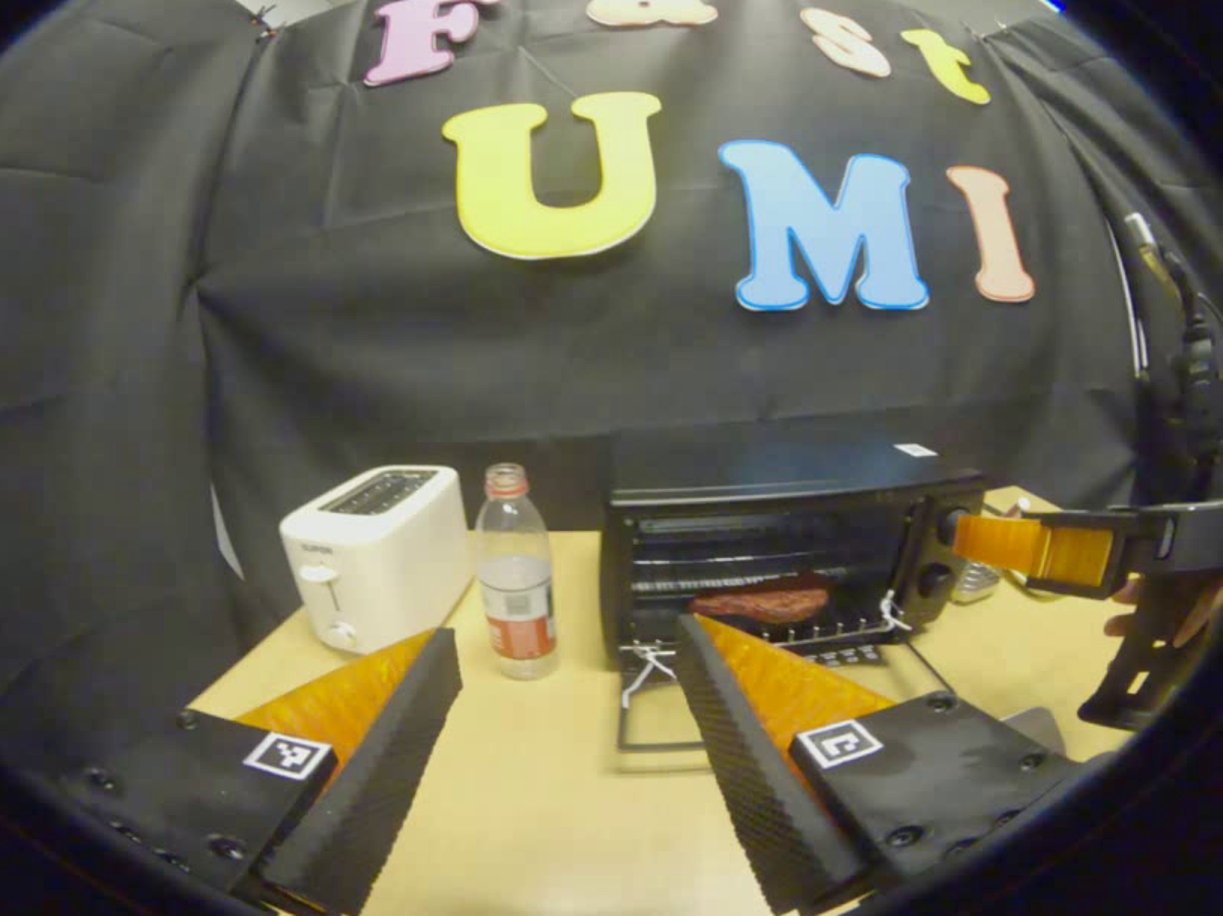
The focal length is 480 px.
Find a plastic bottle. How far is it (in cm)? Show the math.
Location: (512, 536)
Endpoints: (477, 574), (551, 569)
Span in pixels = √((551 - 477)² + (574 - 569)²) = 74 px
True span ≈ 6.3 cm
Depth = focal length · true span / span in pixels = 480 · 6.3 / 74 = 40.9 cm
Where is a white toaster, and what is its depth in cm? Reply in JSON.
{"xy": [378, 536], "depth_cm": 40.7}
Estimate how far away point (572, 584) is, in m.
0.58
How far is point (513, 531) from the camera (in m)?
0.38
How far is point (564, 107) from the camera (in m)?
0.65
